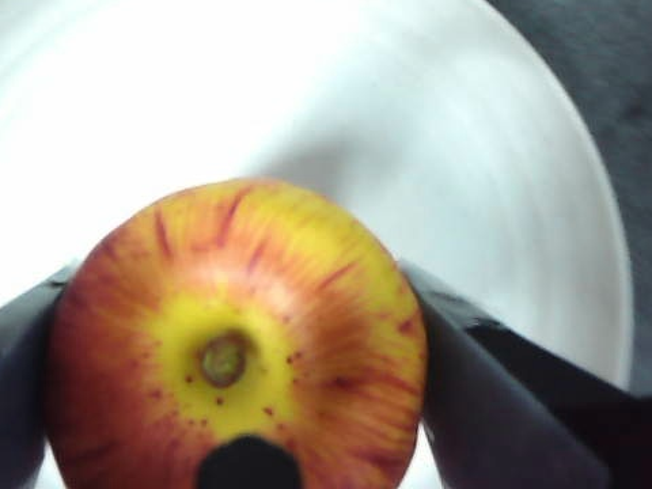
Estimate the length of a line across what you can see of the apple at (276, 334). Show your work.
Physical size ≈ 6.1 cm
Edges: (50, 334), (424, 334)
Size in pixels = 424 − 50 = 374 px
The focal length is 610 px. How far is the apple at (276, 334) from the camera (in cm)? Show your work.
Depth = focal length × physical size / size in pixels = 610 × 6.1 / 374 = 9.9 cm
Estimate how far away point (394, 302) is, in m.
0.097
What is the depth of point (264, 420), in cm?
8.8
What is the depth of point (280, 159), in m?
0.181
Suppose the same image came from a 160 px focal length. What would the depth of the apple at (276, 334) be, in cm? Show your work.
Depth = focal length × physical size / size in pixels = 160 × 6.1 / 374 = 2.6 cm
